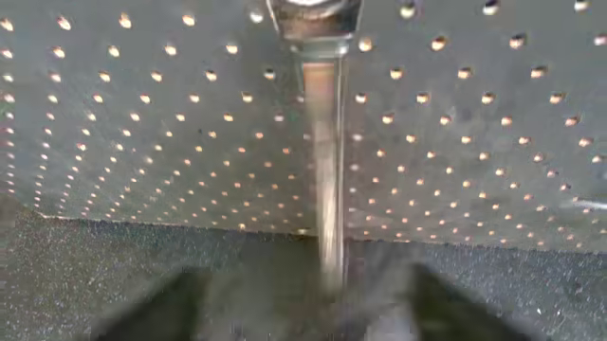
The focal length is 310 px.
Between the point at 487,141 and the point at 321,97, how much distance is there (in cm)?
8.4

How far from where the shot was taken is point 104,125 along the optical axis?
0.174 meters

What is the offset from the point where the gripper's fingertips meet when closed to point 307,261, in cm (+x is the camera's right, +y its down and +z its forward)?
(0.9, 4.0, 16.2)

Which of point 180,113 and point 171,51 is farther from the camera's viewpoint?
point 180,113

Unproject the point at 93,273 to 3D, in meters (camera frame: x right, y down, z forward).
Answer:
(-0.183, 0.092, 0.274)

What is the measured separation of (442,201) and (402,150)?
0.199 ft

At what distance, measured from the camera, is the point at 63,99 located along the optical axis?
0.525 feet

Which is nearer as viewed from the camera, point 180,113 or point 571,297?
point 180,113

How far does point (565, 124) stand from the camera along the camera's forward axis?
5.17 inches

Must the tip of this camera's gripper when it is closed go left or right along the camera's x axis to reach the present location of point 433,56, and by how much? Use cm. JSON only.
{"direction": "right", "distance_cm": 5.1}

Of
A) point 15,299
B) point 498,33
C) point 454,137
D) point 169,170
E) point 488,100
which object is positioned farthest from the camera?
point 15,299

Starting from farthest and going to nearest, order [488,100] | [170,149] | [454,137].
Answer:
[170,149], [454,137], [488,100]

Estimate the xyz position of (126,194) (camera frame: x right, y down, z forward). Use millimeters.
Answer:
(-136, 19, 244)

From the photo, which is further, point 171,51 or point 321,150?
point 321,150

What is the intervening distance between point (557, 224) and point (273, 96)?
208 millimetres

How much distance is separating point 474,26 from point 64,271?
1.159 ft

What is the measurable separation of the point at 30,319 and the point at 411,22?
1.165ft

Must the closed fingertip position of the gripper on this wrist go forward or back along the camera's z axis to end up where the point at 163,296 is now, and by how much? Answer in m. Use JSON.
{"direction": "back", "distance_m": 0.019}

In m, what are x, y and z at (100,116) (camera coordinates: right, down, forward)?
(-0.108, -0.030, 0.168)

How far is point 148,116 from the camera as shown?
163mm

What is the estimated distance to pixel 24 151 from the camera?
0.207 m

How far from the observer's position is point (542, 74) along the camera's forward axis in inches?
4.46

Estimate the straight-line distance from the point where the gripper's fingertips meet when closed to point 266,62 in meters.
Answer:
0.086

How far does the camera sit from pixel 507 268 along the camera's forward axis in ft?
0.782

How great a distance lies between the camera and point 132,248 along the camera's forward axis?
0.282m

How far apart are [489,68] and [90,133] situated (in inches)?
8.15

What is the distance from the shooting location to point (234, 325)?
0.240 metres
